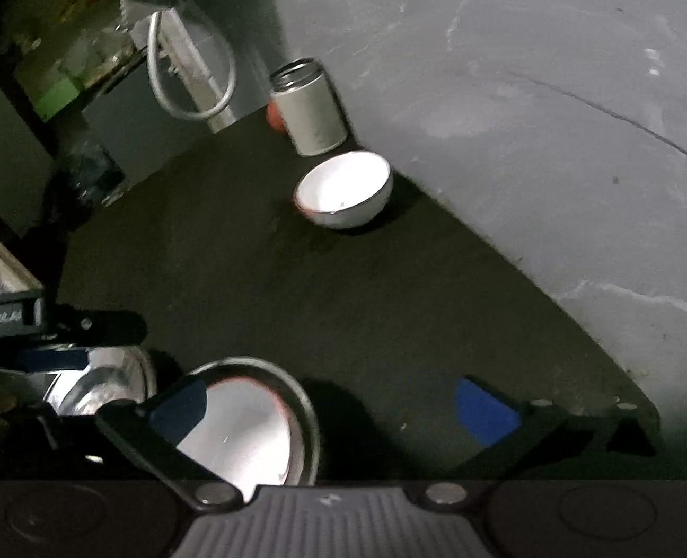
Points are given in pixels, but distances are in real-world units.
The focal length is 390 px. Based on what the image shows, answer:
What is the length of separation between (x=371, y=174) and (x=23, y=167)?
204.6 centimetres

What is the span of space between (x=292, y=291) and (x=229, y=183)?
0.797 ft

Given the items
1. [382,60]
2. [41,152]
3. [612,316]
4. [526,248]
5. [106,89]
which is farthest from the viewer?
[41,152]

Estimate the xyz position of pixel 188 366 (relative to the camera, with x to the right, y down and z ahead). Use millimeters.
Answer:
(-130, 74, 309)

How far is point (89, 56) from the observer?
4.757ft

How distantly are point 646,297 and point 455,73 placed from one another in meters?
0.168

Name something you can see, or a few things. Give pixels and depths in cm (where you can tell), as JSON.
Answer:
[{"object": "grey plate", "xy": [306, 409]}, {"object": "white plate", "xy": [247, 431]}, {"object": "steel plates", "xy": [115, 378], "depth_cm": 30.4}]

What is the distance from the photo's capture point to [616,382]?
18.8 cm

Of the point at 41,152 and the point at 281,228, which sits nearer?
the point at 281,228

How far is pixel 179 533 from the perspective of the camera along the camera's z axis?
0.043m

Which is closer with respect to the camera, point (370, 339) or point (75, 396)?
point (370, 339)

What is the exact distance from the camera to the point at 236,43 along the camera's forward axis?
0.688 m

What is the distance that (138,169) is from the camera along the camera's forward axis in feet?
3.768

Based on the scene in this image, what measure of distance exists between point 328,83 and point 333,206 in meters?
0.171

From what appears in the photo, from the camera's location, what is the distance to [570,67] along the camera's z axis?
12.9 cm

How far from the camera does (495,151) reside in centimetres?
22.4

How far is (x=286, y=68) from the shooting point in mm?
413

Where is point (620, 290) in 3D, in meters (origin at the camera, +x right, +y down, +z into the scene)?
(0.151, 0.006, 0.176)
